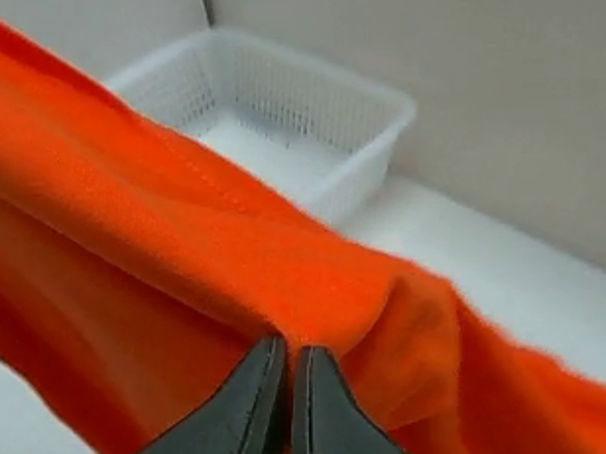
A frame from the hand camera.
Of the spot at column 498, row 168 and the orange shirt at column 89, row 268, which one is farther from the camera?
the spot at column 498, row 168
Looking at this photo, what's the depth of the spot at column 488, row 179? Roughly is fine. Spell it out.
thirty-two inches
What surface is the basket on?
It is on a plain white surface, like a tabletop.
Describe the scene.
A dark two-fingered gripper is at a piece of bright orange fabric that stretches across the view. Behind it, an open white basket with slotted sides sits on a white surface, with a plain greyish wall or panel beyond.
Camera-to-spot at column 187, row 122 range? Roughly is fine. Spell it out.
forty inches
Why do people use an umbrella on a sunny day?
They use it to make shade and protect themselves from the sun.
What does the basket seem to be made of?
It seems to be made of plastic.
